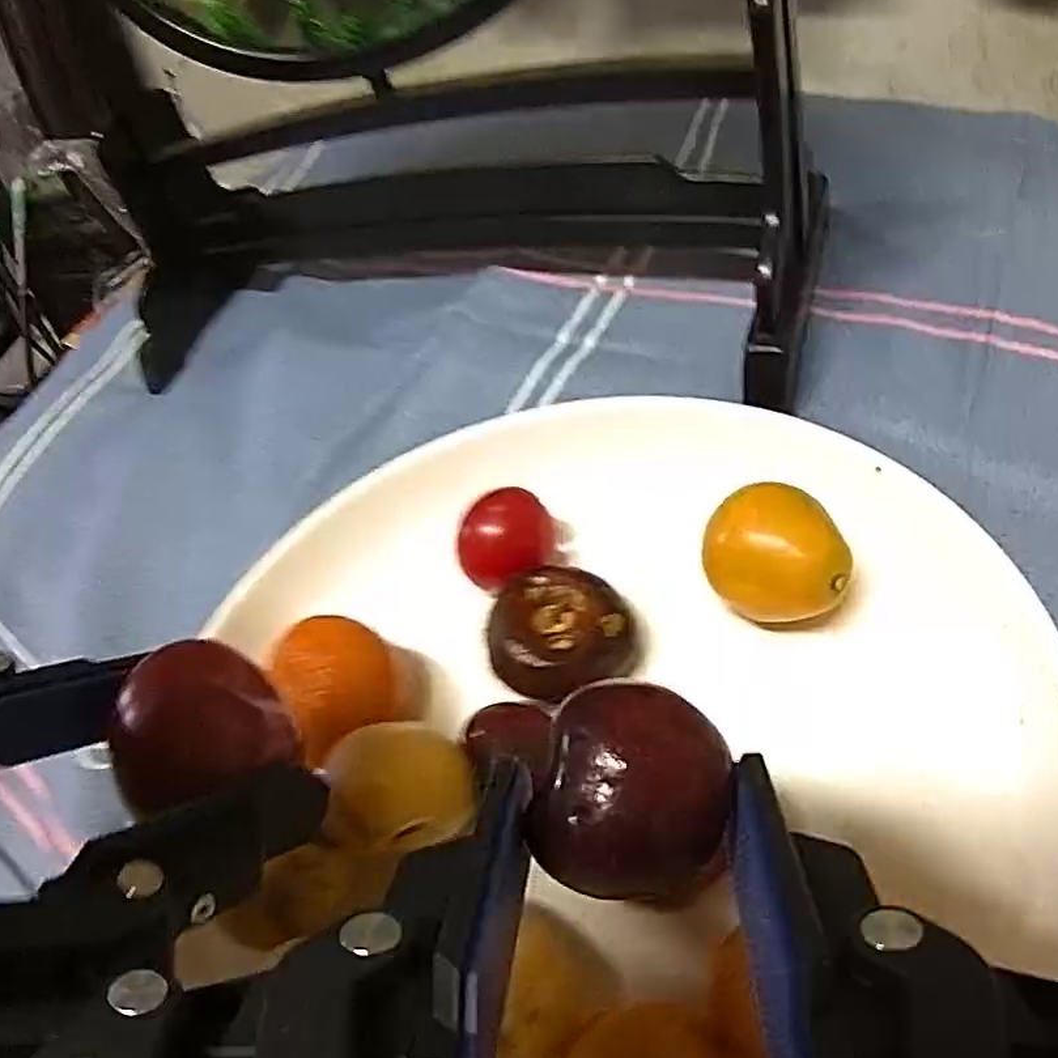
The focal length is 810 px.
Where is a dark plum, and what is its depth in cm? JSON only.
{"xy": [633, 790], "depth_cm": 10.6}
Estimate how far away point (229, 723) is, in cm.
13.3
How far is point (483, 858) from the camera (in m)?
0.10
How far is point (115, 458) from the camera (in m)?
0.35
